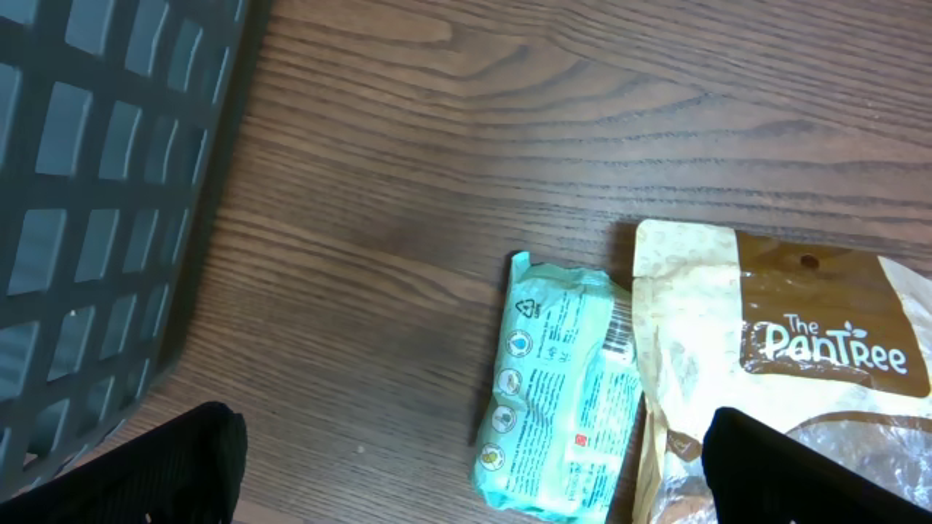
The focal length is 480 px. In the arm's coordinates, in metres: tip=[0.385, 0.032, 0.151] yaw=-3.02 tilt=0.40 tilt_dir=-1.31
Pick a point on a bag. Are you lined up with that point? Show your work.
Bag: pixel (784, 326)
Going straight down, the gripper lands at: (483, 309)
Error right in the picture: about 0.125 m
Error up in the picture: about 0.004 m
Picture right, in the arm's axes = (cos(yaw), sin(yaw)) = (cos(-3.02), sin(-3.02)) = (-0.993, -0.121)
Picture up, in the arm's axes = (-sin(yaw), cos(yaw)) = (0.121, -0.993)
Move = error right * picture right + error up * picture up = 0.125 * (-0.993, -0.121) + 0.004 * (0.121, -0.993) = (-0.124, -0.019) m
Goal = tip + move = (0.385, 0.032) + (-0.124, -0.019) = (0.261, 0.013) m
Length of the move = sqrt((-0.124)^2 + (-0.019)^2) = 0.125 m
Lined up (within 0.02 m)? 0.125 >= 0.02, so no
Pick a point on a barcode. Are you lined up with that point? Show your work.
Barcode: pixel (616, 344)
Going straight down, the gripper lands at: (483, 309)
Error right in the picture: about 0.065 m
Error up in the picture: about -0.012 m
Picture right, in the arm's axes = (cos(yaw), sin(yaw)) = (cos(-3.02), sin(-3.02)) = (-0.993, -0.121)
Picture up, in the arm's axes = (-sin(yaw), cos(yaw)) = (0.121, -0.993)
Move = error right * picture right + error up * picture up = 0.065 * (-0.993, -0.121) + (-0.012) * (0.121, -0.993) = (-0.066, 0.004) m
Goal = tip + move = (0.385, 0.032) + (-0.066, 0.004) = (0.319, 0.036) m
Length of the move = sqrt((-0.066)^2 + 0.004^2) = 0.066 m
Lined up (within 0.02 m)? 0.066 >= 0.02, so no
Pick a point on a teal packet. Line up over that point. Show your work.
Teal packet: pixel (558, 422)
Going straight down, the gripper lands at: (483, 309)
Error right in the picture: about 0.037 m
Error up in the picture: about -0.050 m
Picture right, in the arm's axes = (cos(yaw), sin(yaw)) = (cos(-3.02), sin(-3.02)) = (-0.993, -0.121)
Picture up, in the arm's axes = (-sin(yaw), cos(yaw)) = (0.121, -0.993)
Move = error right * picture right + error up * picture up = 0.037 * (-0.993, -0.121) + (-0.050) * (0.121, -0.993) = (-0.043, 0.045) m
Goal = tip + move = (0.385, 0.032) + (-0.043, 0.045) = (0.342, 0.077) m
Length of the move = sqrt((-0.043)^2 + 0.045^2) = 0.062 m
Lined up before moving (within 0.02 m)? 0.062 >= 0.02, so no
